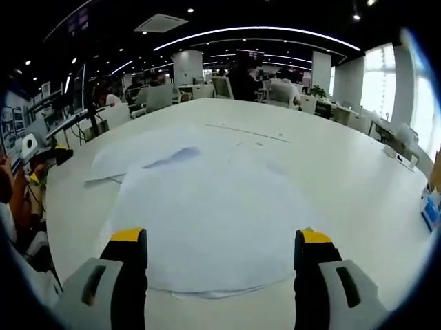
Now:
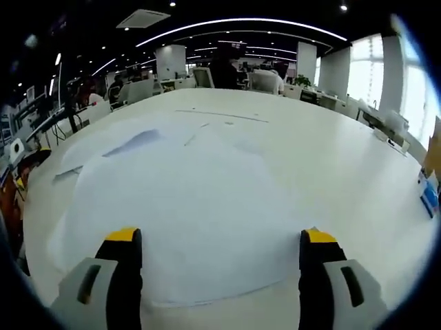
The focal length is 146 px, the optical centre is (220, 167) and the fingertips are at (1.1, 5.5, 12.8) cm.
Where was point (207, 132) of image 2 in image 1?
[241, 150]
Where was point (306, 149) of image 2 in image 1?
[323, 169]
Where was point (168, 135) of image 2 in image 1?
[207, 152]
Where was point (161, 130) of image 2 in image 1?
[200, 148]
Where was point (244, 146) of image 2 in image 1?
[275, 166]
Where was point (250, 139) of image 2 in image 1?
[278, 160]
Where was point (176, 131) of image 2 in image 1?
[214, 149]
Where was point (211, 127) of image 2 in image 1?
[244, 145]
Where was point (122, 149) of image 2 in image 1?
[162, 162]
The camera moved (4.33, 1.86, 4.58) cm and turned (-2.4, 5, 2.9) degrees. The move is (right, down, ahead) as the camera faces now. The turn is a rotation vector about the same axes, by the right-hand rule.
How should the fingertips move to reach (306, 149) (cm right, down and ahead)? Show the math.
In image 1: (323, 169)
Lens distortion: too large to triangulate
Depth by eye ≈ 23.5 cm
Right of the camera ≈ 15.9 cm
Down from the camera ≈ -3.3 cm
Offset = (right, down, depth) - fingertips = (15.9, -3.3, 23.5) - (1.1, 5.5, 12.8) = (14.8, -8.8, 10.7) cm
Between the fingers? no
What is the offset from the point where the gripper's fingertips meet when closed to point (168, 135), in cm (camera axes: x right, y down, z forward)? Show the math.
In image 1: (207, 152)
Lens distortion: too large to triangulate
Depth by eye ≈ 27.2 cm
Right of the camera ≈ -10.4 cm
Down from the camera ≈ -6.3 cm
Offset = (right, down, depth) - fingertips = (-10.4, -6.3, 27.2) - (1.1, 5.5, 12.8) = (-11.5, -11.8, 14.4) cm
Between the fingers? no
